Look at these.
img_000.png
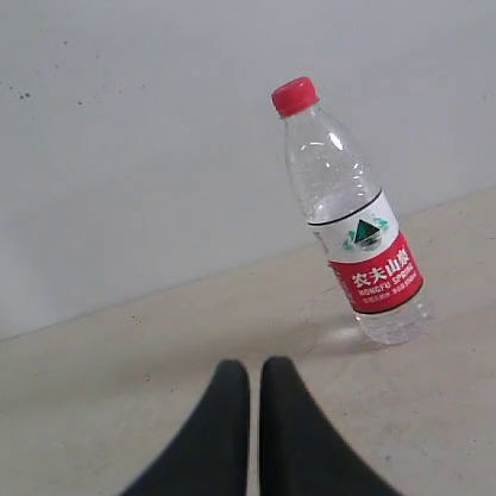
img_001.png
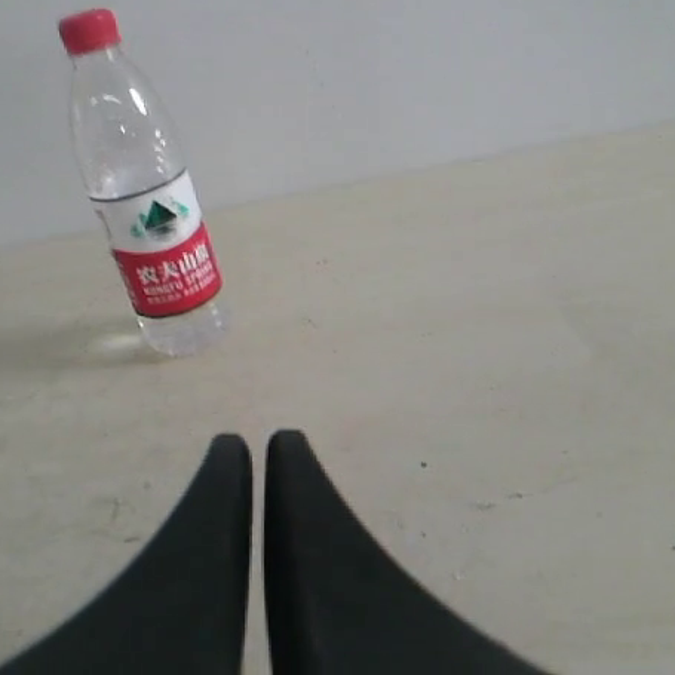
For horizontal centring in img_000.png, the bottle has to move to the left.
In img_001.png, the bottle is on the left.
